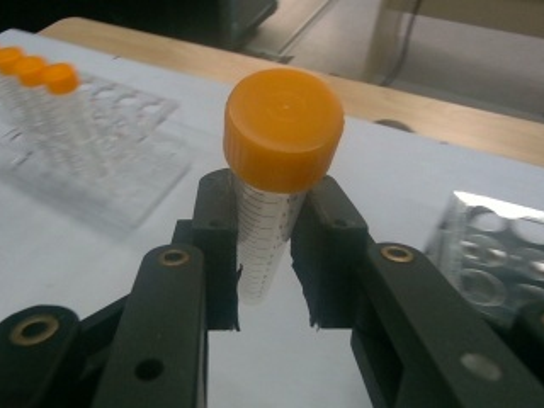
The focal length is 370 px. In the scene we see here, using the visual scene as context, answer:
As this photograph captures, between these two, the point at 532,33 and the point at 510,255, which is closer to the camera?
the point at 510,255

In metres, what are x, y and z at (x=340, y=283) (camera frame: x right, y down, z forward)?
(0.015, 0.017, 0.083)

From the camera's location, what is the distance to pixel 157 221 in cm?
29.5

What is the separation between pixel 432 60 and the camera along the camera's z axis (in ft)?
5.909

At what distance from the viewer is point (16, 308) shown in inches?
9.48

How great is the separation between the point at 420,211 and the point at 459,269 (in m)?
0.123

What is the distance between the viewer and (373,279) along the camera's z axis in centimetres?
7.4

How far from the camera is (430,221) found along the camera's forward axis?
0.306 m

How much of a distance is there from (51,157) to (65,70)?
10.2 centimetres

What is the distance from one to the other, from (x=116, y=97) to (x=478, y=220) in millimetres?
266

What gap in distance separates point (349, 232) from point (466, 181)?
29.9 centimetres

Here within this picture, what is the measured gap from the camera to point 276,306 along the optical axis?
0.830ft

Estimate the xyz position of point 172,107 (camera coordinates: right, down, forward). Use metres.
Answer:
(-0.077, -0.074, 0.279)

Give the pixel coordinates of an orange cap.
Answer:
(283, 135)

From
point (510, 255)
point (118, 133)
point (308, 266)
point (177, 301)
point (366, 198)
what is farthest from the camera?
point (366, 198)

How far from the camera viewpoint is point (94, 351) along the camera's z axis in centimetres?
6.1

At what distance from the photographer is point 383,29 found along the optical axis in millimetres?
1456

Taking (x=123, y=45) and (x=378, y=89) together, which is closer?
(x=378, y=89)
